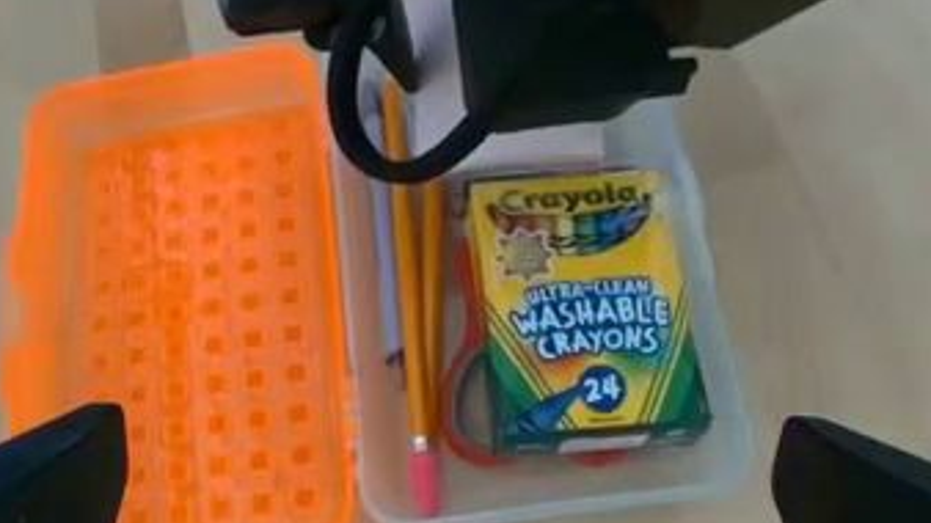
1. gripper to the green-and-yellow crayon box at (588, 315): go left or go right?
right
2. What advance is still needed to bring the fingertips level with the green-and-yellow crayon box at (588, 315)? [centimeters]
approximately 19.2 centimeters
